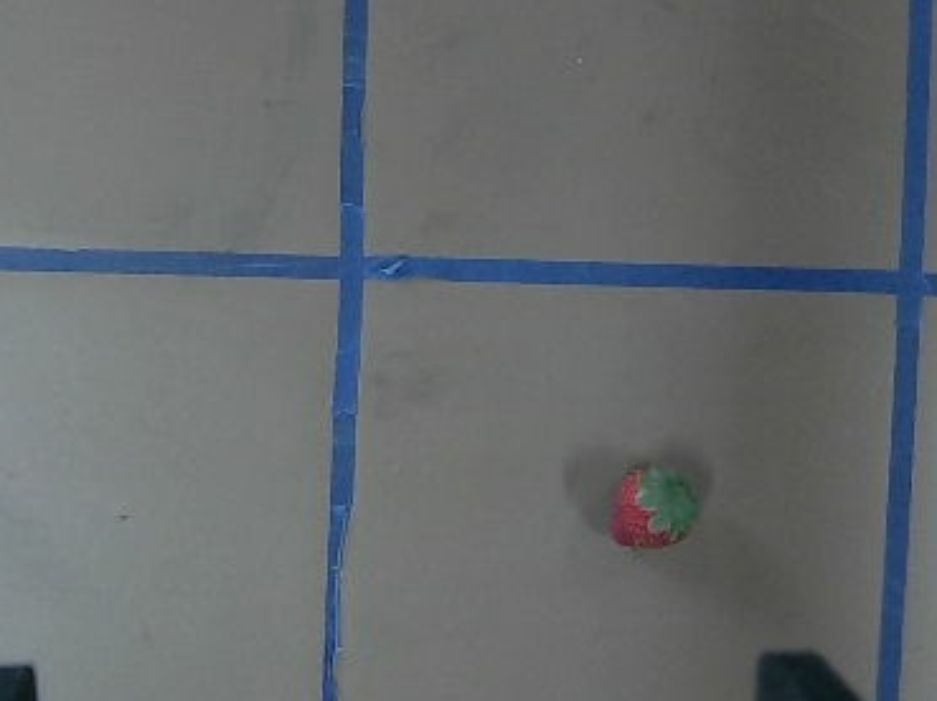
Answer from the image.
**Question:** Judging by the image, how wide do you think the lone berry is?
**Answer:** 1.4 inches

